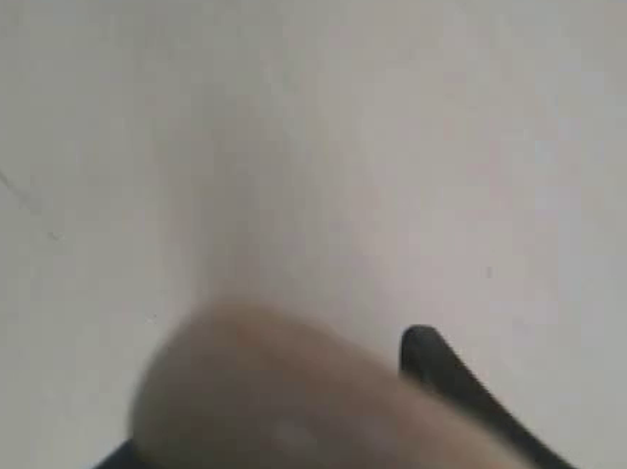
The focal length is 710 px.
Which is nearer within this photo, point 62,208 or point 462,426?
point 462,426

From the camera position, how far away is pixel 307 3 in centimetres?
40.5

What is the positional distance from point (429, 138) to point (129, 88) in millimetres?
155

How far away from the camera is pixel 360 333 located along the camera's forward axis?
0.952ft

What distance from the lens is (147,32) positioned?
0.383 m

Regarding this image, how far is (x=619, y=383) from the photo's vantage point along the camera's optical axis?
0.934ft

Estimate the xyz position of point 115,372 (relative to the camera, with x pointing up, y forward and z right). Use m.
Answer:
(-0.052, 0.275, -0.075)

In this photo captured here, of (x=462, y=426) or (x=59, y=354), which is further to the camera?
(x=59, y=354)

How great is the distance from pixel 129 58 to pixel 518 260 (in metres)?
0.222

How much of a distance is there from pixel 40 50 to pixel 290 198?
0.161 meters

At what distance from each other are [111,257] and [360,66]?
168 mm

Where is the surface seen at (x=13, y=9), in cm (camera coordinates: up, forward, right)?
(12.4, 38.7, -16.5)

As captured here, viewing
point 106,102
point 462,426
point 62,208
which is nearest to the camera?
point 462,426

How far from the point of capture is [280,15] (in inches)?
15.66

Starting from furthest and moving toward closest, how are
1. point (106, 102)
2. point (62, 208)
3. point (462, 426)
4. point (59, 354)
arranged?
point (106, 102)
point (62, 208)
point (59, 354)
point (462, 426)

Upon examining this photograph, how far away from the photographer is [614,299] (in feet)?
1.007

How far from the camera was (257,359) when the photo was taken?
10.7cm

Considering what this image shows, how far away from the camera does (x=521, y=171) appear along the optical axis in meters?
0.344

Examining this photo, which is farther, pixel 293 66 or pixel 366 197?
pixel 293 66

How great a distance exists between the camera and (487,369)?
28.4 cm

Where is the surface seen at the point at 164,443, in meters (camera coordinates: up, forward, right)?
(-0.023, 0.082, -0.017)

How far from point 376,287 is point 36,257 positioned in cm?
14.3
